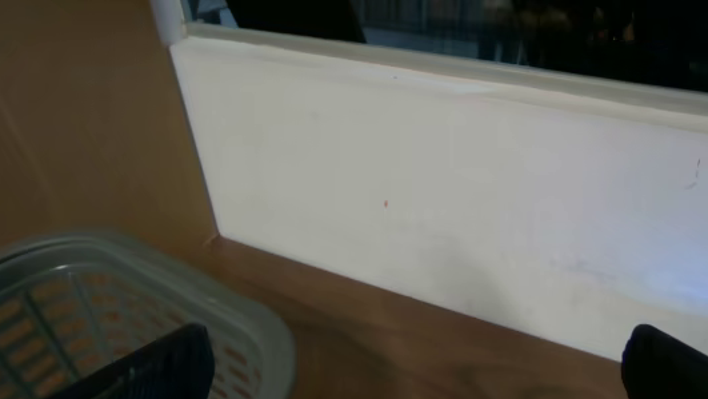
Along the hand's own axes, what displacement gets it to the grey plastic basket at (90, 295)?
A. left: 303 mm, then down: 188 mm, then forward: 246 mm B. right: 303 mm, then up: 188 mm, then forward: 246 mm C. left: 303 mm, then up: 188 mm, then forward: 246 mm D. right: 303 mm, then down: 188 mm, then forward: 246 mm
A. left: 303 mm, then down: 188 mm, then forward: 246 mm
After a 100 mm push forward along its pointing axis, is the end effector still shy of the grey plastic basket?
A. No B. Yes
B. Yes
